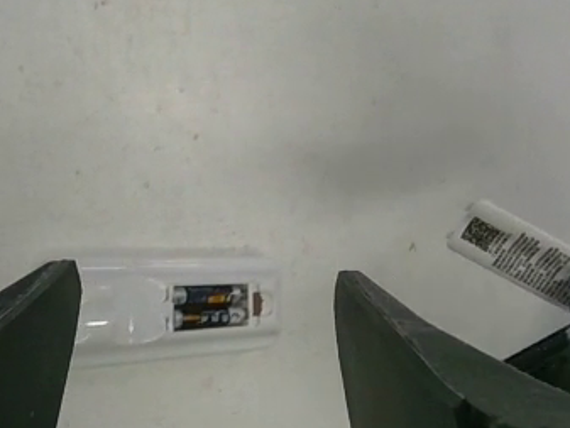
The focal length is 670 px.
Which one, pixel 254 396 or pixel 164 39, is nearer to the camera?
pixel 164 39

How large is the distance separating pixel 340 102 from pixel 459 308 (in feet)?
0.597

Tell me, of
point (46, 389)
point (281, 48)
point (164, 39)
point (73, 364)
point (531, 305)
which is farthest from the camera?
point (531, 305)

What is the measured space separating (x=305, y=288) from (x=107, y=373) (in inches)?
5.20

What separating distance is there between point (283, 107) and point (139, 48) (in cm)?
9.7

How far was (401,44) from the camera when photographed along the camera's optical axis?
466 mm

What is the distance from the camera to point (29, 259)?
11.06 inches

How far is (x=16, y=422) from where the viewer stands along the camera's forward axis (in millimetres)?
107

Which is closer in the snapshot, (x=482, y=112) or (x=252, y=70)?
(x=252, y=70)

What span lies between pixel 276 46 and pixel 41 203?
0.171 meters

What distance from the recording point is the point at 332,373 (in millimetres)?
405

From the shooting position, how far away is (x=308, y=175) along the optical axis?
0.399 meters

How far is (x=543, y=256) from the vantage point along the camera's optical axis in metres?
0.241

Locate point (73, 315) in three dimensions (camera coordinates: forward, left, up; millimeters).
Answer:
(147, 48, -23)

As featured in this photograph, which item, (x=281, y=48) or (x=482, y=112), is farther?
(x=482, y=112)

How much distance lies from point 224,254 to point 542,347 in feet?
1.108

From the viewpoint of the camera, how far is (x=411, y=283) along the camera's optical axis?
46.1 cm

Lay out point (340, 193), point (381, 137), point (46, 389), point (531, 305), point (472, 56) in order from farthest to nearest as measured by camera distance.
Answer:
point (531, 305) > point (472, 56) > point (381, 137) > point (340, 193) > point (46, 389)

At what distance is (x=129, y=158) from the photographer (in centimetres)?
31.7

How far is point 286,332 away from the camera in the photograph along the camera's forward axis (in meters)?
0.381

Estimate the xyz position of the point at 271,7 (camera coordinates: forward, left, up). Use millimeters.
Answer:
(385, 8, 120)

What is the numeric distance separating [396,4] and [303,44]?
100 millimetres

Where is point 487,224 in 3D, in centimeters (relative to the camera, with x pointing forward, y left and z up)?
(24.3, -7.2, -0.4)
